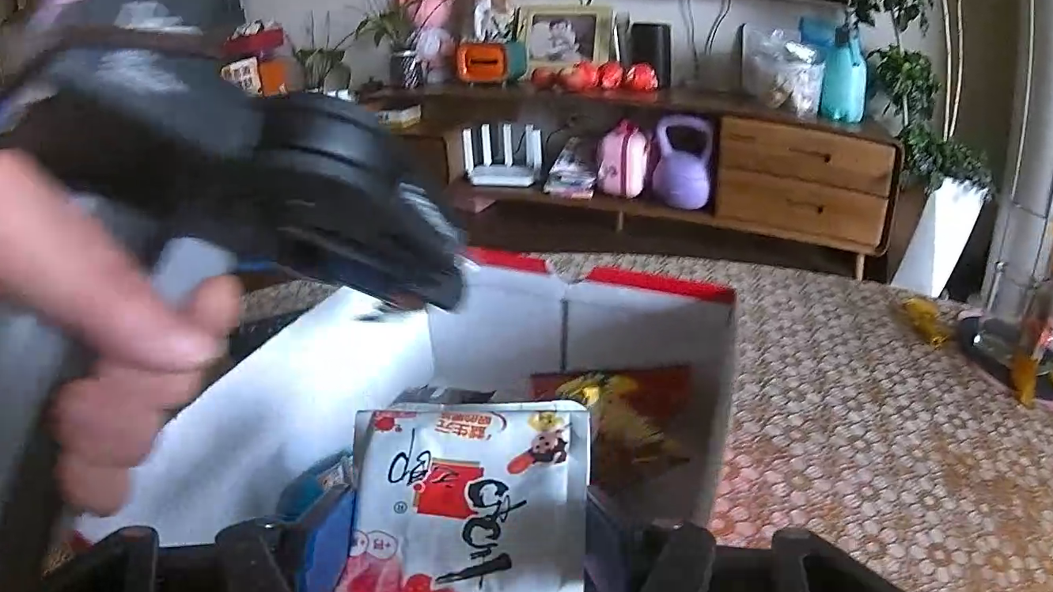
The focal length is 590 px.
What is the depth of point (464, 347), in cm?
38.9
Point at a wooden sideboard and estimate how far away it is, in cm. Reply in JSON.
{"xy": [820, 183], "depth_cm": 125.1}
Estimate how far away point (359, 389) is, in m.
0.336
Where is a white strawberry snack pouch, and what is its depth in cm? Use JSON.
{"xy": [468, 540], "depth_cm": 11.7}
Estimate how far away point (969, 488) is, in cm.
26.7
